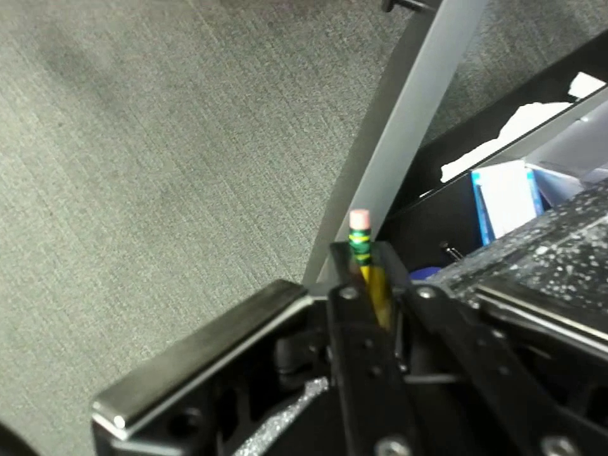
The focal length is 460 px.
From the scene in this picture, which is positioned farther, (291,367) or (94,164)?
(94,164)

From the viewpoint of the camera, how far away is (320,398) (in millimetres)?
97

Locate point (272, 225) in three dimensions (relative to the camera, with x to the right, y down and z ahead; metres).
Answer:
(-0.076, -0.006, 1.111)

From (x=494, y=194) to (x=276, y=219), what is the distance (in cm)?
65.5

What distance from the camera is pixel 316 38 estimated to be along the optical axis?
3.305 feet

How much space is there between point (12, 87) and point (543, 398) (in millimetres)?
1339

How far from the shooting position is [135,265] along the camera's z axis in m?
1.18

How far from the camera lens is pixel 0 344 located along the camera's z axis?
1.29 metres

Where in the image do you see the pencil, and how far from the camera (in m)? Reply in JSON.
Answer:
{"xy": [360, 243], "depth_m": 0.162}

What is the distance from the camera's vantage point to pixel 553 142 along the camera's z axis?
0.52 m

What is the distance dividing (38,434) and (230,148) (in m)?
1.05

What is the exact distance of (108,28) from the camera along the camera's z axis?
105.9cm

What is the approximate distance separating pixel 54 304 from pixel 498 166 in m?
1.18

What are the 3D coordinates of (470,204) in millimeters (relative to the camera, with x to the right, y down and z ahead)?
(191, -27, 544)

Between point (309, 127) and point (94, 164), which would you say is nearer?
point (309, 127)

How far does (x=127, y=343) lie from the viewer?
123.1cm

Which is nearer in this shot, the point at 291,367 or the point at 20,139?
the point at 291,367

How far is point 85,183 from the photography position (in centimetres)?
114.9
